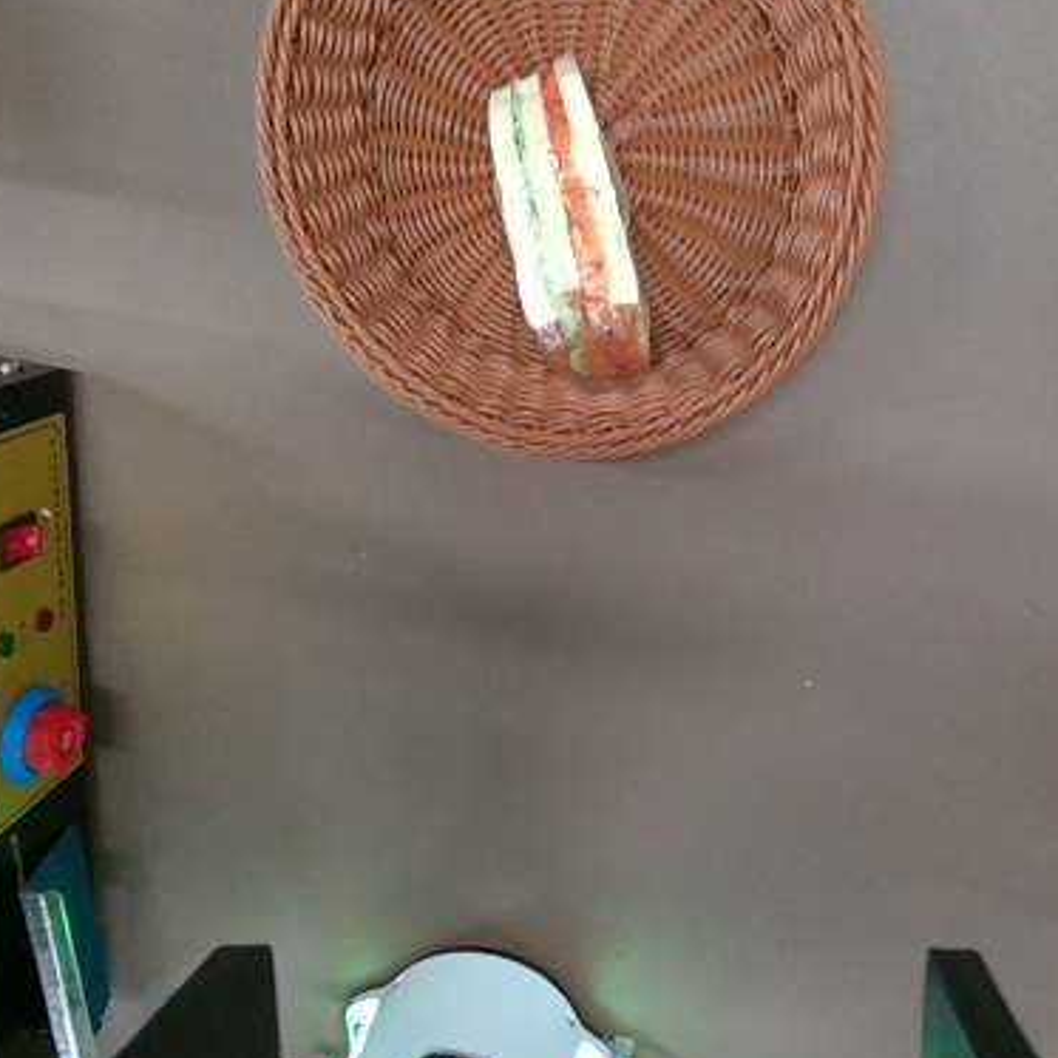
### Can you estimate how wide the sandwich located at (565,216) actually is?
~5.3 centimetres

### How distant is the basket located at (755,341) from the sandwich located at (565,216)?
~12.2 centimetres

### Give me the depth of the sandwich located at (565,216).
~47.9 centimetres

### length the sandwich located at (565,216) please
~14.2 centimetres

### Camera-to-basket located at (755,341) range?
~55.7 centimetres

